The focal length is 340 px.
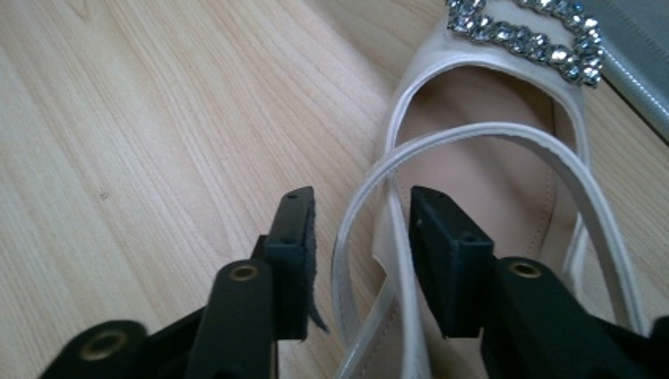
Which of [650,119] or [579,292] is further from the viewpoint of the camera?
[650,119]

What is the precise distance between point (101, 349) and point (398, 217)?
0.069 m

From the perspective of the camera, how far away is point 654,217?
145 mm

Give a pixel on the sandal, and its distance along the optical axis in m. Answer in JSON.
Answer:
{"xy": [488, 158], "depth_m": 0.153}

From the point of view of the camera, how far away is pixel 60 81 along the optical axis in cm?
16.7

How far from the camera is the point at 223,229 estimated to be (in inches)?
5.93

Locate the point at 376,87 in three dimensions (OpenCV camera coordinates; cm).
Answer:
(2.0, -4.8, 16.1)

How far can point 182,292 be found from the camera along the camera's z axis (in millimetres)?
146

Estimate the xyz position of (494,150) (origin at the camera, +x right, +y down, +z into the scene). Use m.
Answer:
(0.072, -0.017, 0.153)

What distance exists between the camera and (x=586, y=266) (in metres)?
0.132

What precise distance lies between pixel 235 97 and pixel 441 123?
0.315 feet

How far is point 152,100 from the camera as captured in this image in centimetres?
16.3

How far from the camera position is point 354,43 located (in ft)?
0.542

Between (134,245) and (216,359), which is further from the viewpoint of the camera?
(134,245)

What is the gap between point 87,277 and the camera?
149mm

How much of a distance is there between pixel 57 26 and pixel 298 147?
141 mm

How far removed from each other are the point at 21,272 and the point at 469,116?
0.211 m

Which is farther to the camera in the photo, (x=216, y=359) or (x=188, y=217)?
(x=188, y=217)
